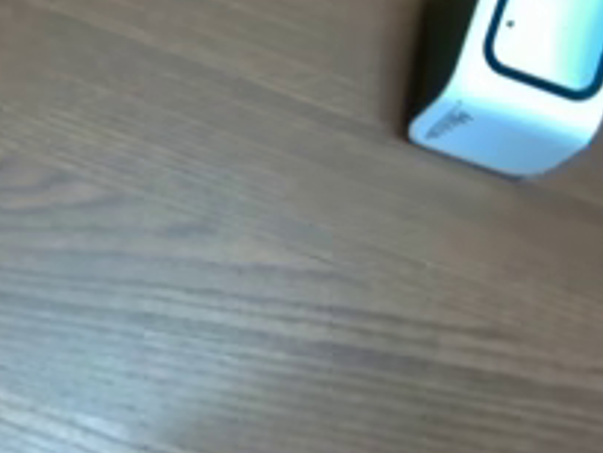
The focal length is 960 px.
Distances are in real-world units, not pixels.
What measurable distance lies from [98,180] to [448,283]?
0.685 feet

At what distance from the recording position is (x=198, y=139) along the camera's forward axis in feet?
1.753

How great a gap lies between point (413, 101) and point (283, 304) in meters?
0.148

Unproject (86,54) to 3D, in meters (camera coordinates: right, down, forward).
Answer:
(-0.118, -0.095, 0.519)

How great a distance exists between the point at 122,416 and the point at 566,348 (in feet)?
0.873

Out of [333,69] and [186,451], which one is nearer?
[186,451]

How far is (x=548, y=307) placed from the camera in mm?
602

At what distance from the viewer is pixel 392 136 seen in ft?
1.925

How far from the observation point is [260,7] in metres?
0.571

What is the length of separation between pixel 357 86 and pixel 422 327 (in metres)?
0.144

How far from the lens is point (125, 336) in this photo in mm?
490

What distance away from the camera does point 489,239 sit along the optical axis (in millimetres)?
597

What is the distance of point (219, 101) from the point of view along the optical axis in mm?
545

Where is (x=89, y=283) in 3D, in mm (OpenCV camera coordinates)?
(-109, 30, 488)

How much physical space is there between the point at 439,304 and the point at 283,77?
0.155 m

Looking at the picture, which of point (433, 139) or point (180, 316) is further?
point (433, 139)

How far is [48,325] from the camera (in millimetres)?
474

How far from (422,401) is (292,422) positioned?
7.7 centimetres

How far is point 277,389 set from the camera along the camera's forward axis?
1.703 feet

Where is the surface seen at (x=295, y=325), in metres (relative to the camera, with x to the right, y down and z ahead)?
(-0.005, 0.053, 0.532)
